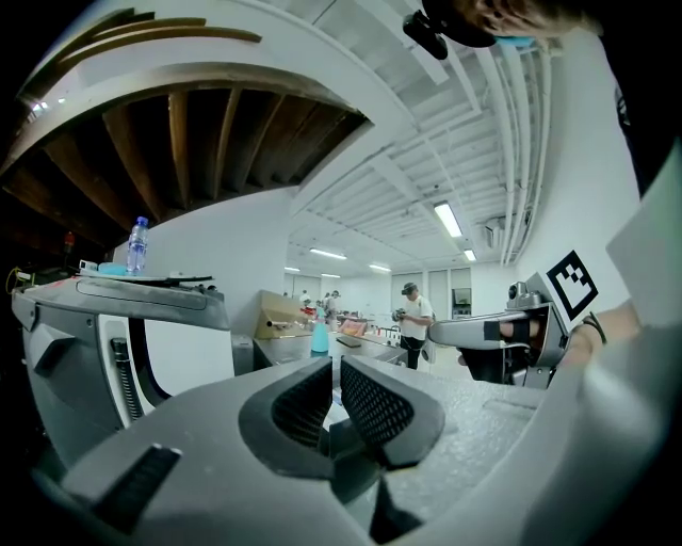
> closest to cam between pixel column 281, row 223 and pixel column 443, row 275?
pixel column 281, row 223
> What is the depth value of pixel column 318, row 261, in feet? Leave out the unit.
16.9
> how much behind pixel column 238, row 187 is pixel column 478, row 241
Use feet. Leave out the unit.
6.4
